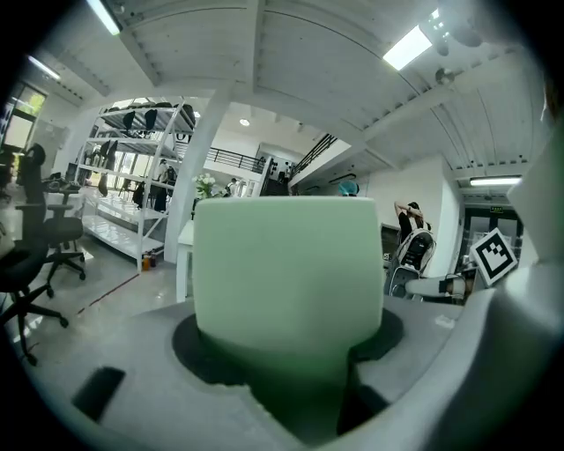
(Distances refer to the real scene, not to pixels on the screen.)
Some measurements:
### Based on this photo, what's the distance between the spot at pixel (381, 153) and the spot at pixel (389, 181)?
0.82 m or so.

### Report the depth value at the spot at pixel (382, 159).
I'd say 2.47 m.

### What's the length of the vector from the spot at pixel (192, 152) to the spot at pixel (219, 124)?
Just about 0.67 m.

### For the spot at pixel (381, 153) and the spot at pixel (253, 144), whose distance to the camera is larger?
That's the spot at pixel (253, 144).

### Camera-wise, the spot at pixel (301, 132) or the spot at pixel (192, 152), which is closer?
I'd say the spot at pixel (192, 152).

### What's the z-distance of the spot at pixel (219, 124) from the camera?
It's roughly 1.65 m from the lens.

